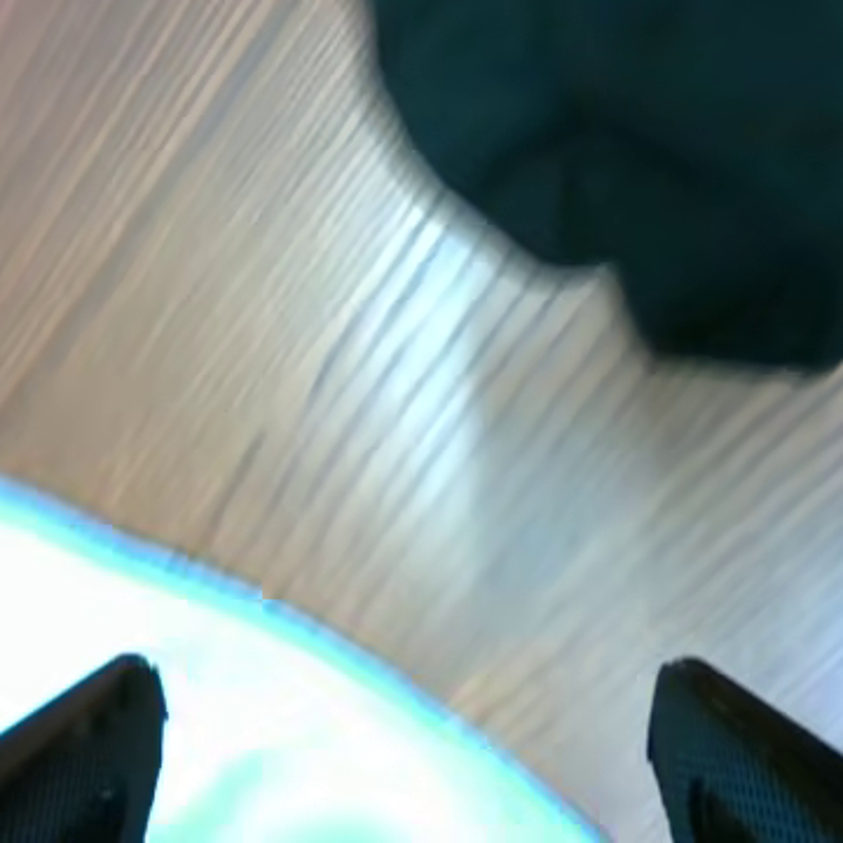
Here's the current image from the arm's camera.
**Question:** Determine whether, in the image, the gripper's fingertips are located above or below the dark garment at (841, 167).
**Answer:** below

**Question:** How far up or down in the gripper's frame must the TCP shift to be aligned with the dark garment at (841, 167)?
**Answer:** 4.6 cm up

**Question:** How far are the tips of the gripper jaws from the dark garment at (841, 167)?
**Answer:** 21.1 cm

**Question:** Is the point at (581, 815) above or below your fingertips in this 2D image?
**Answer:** below

